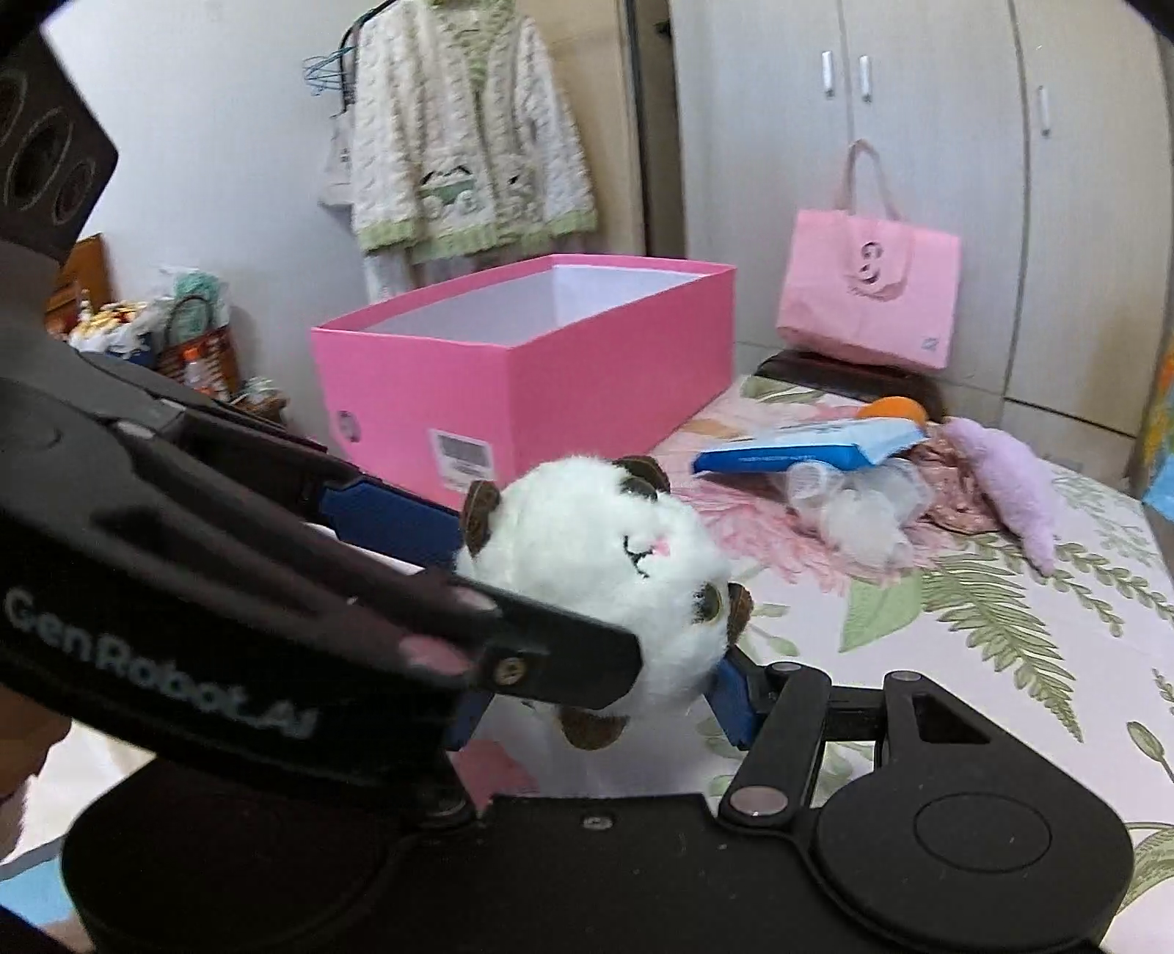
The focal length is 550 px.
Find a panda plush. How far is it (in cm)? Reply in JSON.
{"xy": [596, 538], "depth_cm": 11.6}
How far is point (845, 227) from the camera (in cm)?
79.9
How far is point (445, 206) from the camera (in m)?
0.921
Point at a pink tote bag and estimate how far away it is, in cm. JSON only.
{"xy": [870, 289], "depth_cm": 79.1}
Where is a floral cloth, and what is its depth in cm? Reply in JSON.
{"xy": [1054, 647], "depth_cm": 19.5}
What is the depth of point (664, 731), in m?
0.192
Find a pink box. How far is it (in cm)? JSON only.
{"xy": [495, 372], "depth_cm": 24.2}
